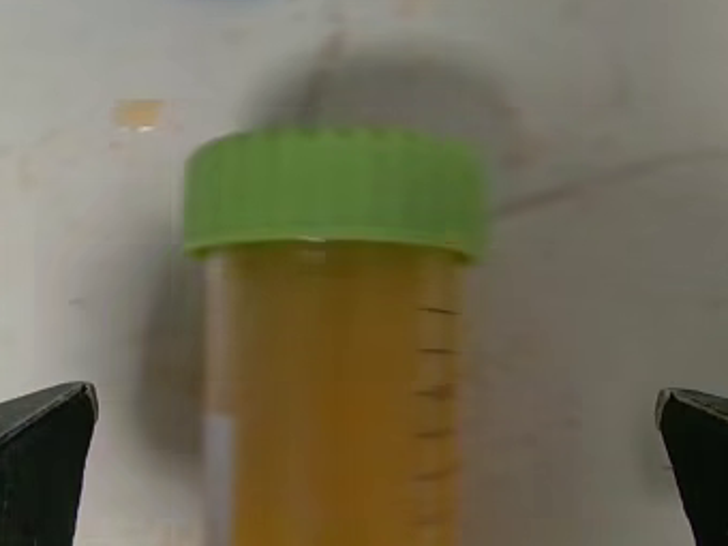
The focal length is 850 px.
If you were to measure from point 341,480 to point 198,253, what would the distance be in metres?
0.031

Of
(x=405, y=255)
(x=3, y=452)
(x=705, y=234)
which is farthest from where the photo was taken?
(x=705, y=234)

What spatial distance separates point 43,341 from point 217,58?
1.90 inches

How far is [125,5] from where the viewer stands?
12.5cm

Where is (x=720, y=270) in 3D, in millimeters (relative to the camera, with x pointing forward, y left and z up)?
(115, -47, 0)

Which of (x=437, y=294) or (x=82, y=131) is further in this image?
(x=82, y=131)

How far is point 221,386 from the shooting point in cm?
9.7

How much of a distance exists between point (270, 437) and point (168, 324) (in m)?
0.035

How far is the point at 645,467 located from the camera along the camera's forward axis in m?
0.108

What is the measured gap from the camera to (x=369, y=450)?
91 mm

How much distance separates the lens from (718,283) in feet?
0.377

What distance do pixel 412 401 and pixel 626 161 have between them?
0.159 feet

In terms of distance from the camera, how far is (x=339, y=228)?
0.287 ft

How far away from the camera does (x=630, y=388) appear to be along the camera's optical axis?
0.365ft

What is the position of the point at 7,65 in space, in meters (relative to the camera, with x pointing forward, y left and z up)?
(0.125, 0.053, 0.031)

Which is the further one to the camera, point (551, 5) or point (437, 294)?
point (551, 5)

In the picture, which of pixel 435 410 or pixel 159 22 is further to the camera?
pixel 159 22

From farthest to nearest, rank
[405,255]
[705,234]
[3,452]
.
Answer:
1. [705,234]
2. [405,255]
3. [3,452]

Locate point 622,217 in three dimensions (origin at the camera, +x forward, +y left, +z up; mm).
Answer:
(117, -34, 7)

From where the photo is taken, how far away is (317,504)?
90mm

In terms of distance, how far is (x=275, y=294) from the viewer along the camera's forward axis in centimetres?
9.2

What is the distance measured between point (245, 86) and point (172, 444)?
5.2 cm
